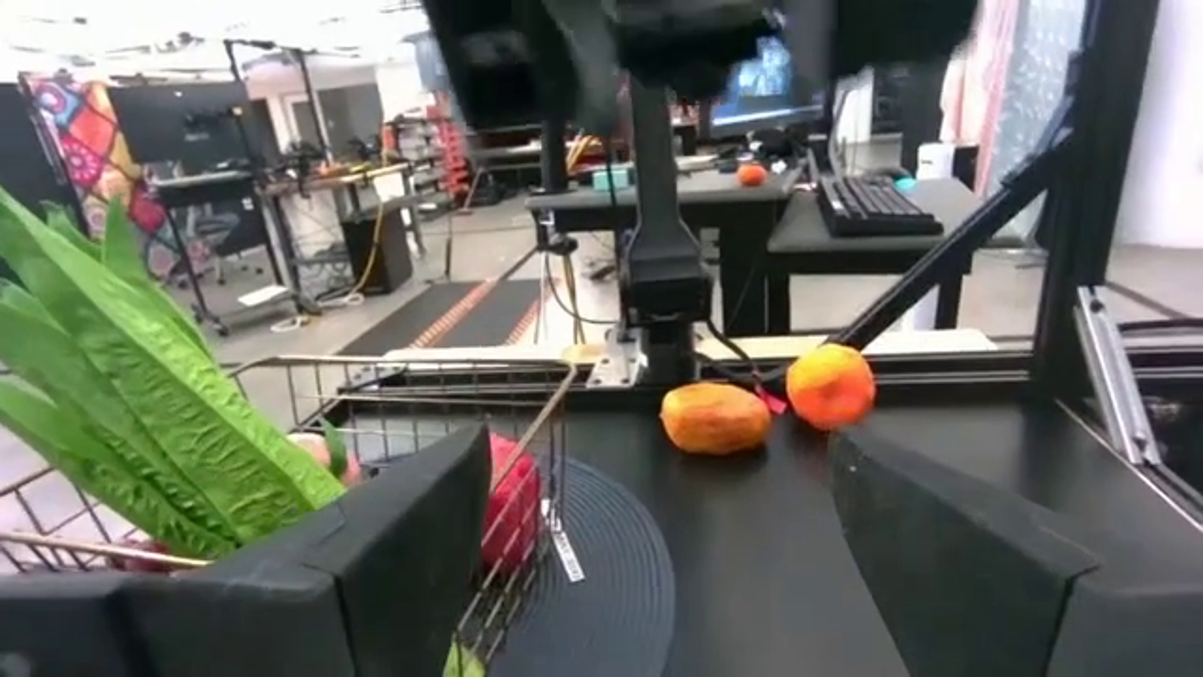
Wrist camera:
If the basket at column 395, row 403 swapped spots with whatever lies at the centre of the frame, would the centre item head right or left? Answer: left
For a narrow frame that holds only half the photo, left or right, which half should go in so the part of the basket at column 395, row 403 is included? Answer: left
